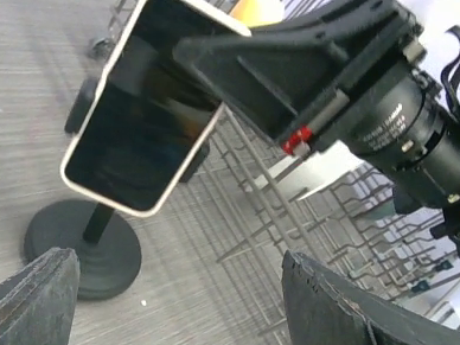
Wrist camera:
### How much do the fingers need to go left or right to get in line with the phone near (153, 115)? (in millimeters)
Something like 18 millimeters left.

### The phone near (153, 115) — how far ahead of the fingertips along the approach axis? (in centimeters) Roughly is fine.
I'd say 15 centimeters.

